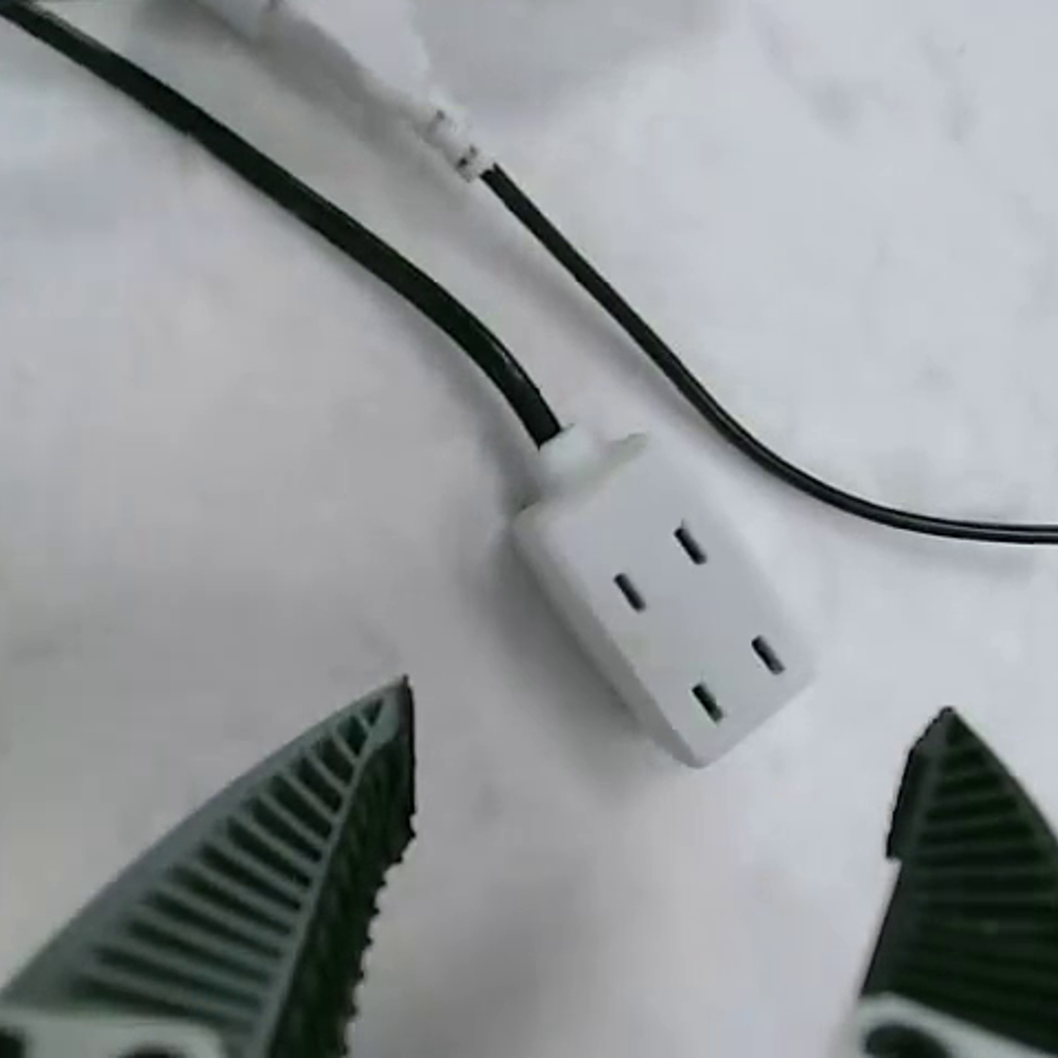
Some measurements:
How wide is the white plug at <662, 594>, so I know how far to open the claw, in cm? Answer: 3.0 cm
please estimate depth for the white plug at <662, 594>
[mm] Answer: 163 mm
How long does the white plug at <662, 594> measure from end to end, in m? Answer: 0.059 m
